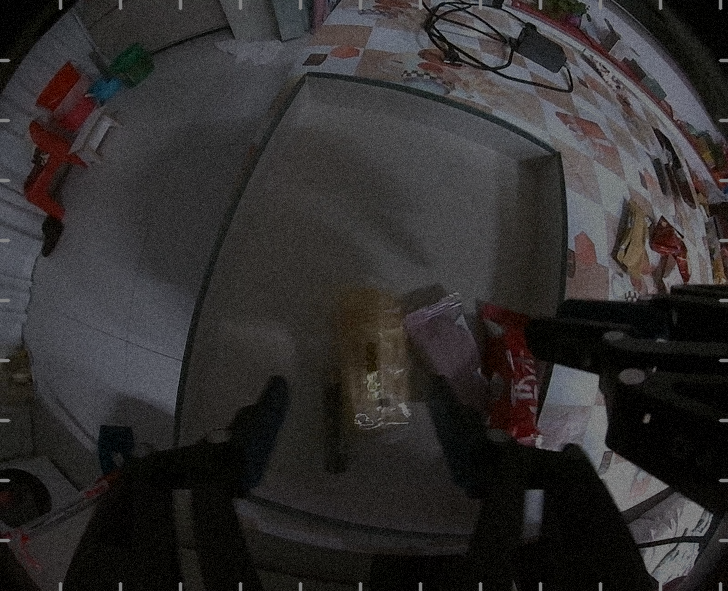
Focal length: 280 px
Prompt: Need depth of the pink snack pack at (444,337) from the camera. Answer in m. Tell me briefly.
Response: The pink snack pack at (444,337) sits about 0.153 m away.

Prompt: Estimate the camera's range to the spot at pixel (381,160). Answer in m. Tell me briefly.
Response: It's roughly 0.176 m from the lens.

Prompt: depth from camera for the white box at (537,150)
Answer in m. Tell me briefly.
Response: Maybe 0.157 m.

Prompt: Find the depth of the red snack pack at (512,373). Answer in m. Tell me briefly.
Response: Close to 0.134 m.

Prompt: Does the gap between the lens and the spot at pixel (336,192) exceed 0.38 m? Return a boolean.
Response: False

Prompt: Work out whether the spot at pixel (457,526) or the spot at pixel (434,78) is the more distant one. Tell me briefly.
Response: The spot at pixel (434,78) is farther.

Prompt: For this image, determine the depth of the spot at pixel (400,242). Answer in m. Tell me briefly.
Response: It's 0.170 m away.

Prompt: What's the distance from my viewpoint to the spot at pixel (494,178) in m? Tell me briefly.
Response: Looks like 0.176 m.

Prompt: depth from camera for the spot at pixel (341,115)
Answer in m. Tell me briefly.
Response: 0.179 m or so.

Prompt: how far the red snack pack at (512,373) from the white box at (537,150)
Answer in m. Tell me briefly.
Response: Around 0.169 m, point to point.

